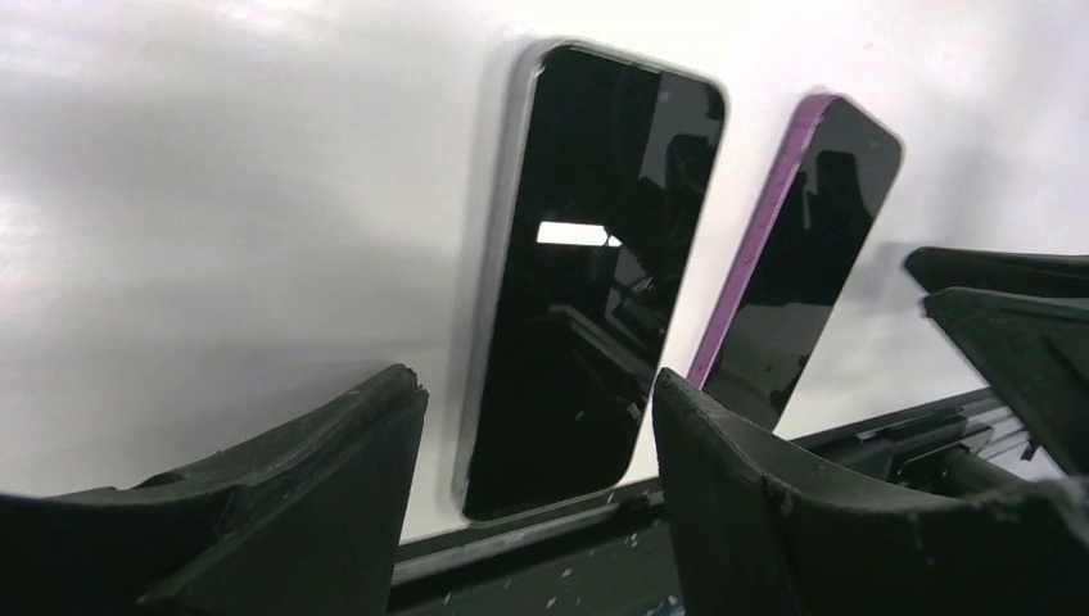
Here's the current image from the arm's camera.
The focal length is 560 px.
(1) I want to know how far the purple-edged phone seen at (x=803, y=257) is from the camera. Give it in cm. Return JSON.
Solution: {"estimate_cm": 22.0}
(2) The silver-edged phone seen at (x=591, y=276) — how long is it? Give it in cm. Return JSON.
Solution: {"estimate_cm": 14.0}
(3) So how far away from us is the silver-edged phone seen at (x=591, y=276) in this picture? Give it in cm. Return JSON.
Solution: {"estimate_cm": 16.3}
